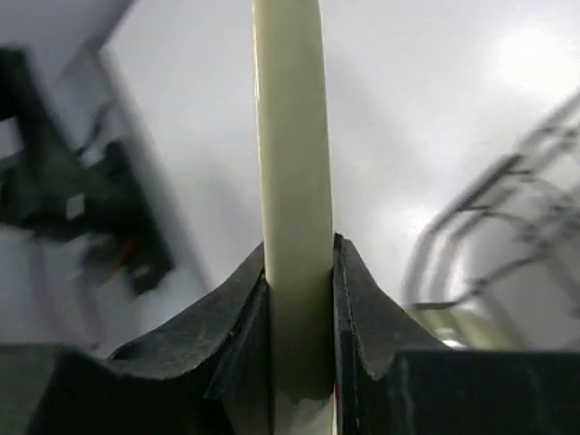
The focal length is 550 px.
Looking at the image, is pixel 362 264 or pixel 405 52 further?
pixel 405 52

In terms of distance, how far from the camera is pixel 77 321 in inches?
27.46

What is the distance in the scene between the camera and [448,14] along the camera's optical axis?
0.42m

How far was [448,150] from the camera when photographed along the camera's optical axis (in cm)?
40.2

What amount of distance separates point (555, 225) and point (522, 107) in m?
0.09

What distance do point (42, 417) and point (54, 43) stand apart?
0.84 m

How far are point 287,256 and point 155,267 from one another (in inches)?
20.09

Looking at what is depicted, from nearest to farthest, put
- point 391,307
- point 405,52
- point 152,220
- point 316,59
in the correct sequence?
point 391,307 < point 316,59 < point 405,52 < point 152,220

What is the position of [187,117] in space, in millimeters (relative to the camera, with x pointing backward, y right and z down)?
(-620, -115, -113)

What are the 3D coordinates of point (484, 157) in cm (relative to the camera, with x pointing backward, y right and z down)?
(-38.2, 13.9, -4.3)

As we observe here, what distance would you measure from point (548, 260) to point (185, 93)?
43.8 centimetres

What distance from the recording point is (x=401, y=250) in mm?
417

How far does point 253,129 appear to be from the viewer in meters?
0.54

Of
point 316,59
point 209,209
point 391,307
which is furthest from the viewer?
point 209,209

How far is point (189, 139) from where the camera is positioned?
609 millimetres

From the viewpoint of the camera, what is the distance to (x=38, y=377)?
3.5 cm

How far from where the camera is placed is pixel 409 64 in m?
0.43

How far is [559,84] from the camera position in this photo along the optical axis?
1.159 feet

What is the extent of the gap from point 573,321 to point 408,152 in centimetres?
17.1

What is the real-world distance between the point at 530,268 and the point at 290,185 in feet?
0.94

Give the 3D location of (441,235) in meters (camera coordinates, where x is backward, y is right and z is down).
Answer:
(-0.397, 0.111, 0.013)

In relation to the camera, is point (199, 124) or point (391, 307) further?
point (199, 124)

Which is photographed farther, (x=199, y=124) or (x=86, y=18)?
(x=86, y=18)
